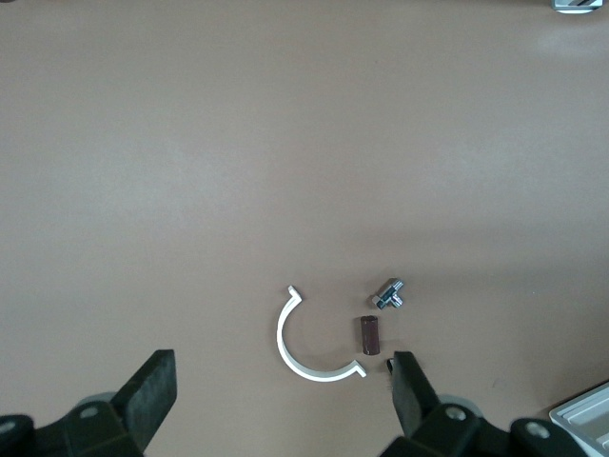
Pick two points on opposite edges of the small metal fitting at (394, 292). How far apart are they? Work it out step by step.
Real size ≈ 6.0 cm
Endpoints: (378, 308), (404, 284)
Size in the image = √((404 - 378)² + (308 - 284)²) = 35 px
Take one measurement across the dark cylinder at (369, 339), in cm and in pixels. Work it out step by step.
Real size ≈ 6.6 cm
Endpoints: (368, 316), (371, 354)
Size in the image = √((371 - 368)² + (354 - 316)²) = 38 px
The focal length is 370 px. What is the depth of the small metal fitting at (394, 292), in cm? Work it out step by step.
Depth = focal length × real size / size in the image = 370 × 6.0 / 35 = 63.4 cm
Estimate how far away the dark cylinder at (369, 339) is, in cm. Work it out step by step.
Depth = focal length × real size / size in the image = 370 × 6.6 / 38 = 64.3 cm
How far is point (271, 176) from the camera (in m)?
0.620
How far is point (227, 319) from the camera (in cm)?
63.7
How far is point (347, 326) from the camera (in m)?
0.645
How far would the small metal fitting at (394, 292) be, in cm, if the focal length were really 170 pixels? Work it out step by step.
Depth = focal length × real size / size in the image = 170 × 6.0 / 35 = 29.1 cm
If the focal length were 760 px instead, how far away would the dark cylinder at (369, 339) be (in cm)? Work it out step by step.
Depth = focal length × real size / size in the image = 760 × 6.6 / 38 = 132.0 cm
